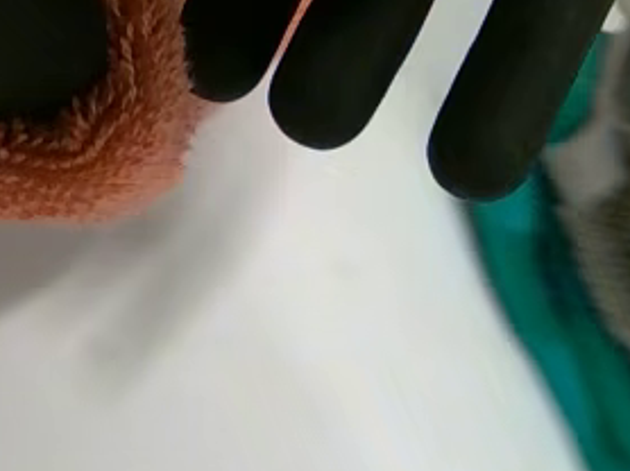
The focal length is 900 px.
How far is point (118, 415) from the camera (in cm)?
18.1
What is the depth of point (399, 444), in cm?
24.5
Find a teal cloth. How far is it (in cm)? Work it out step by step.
Pixel: (610, 406)
Opposite edges: (551, 392), (628, 353)
Span in the image = √((628 - 551)² + (392 - 353)²) = 86 px
True span ≈ 2.9 cm
Distance from the camera = focal length × true span / span in the image = 900 × 2.9 / 86 = 30.3 cm
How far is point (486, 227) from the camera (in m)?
0.31
